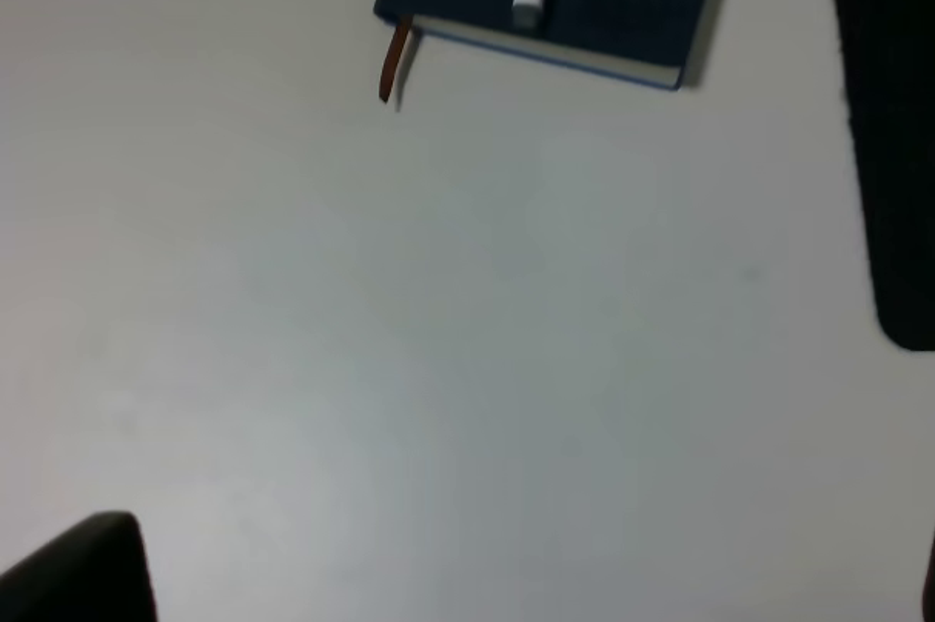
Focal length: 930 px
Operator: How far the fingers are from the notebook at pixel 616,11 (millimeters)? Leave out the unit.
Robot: 373
